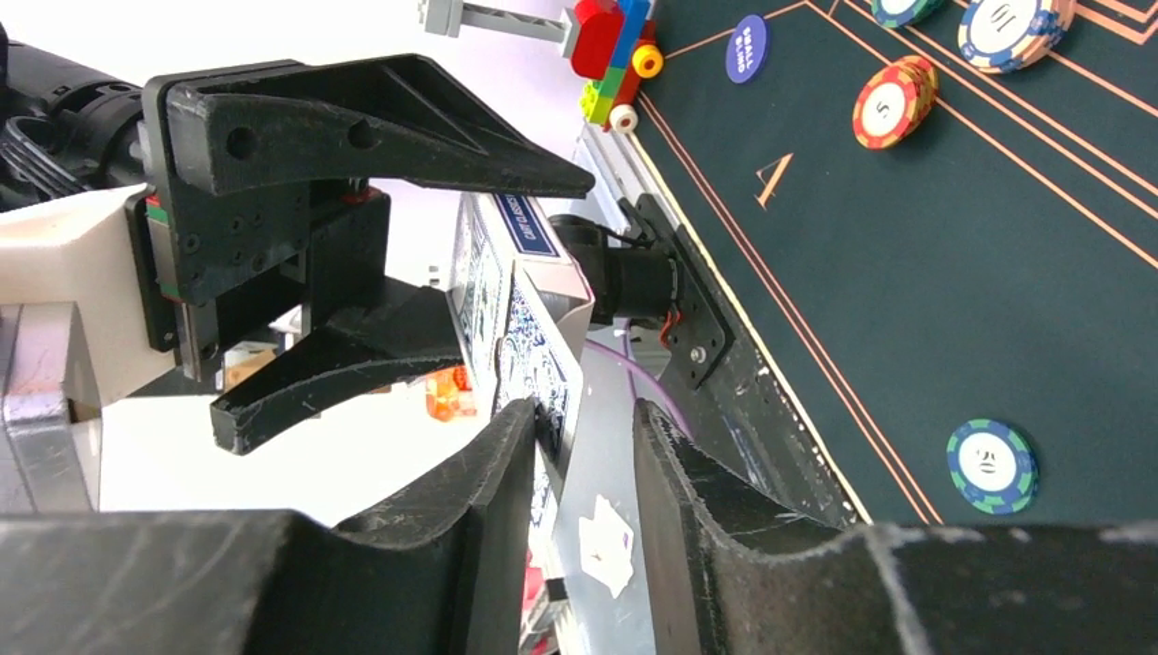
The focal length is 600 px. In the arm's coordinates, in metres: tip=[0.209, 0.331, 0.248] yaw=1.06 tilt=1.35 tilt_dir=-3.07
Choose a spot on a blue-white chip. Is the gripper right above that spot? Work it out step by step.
Blue-white chip: at (990, 456)
Going straight down, the gripper lands at: (1112, 430)
Gap right in the image ≈ -0.047 m
Gap up in the image ≈ -0.013 m
Image right, in the arm's axes = (cos(yaw), sin(yaw)) = (cos(1.06), sin(1.06)) = (0.489, 0.872)
Image up, in the arm's axes = (-sin(yaw), cos(yaw)) = (-0.872, 0.489)
Move = gap right · image right + gap up · image up = -0.047 · (0.489, 0.872) + (-0.013) · (-0.872, 0.489) = (-0.012, -0.047) m
Goal = tip + move = (0.209, 0.331) + (-0.012, -0.047) = (0.197, 0.284) m
Distance to move = √((-0.012)² + (-0.047)²) = 0.049 m
Lined up (within 0.02 m)? 0.049 ≥ 0.02, so no
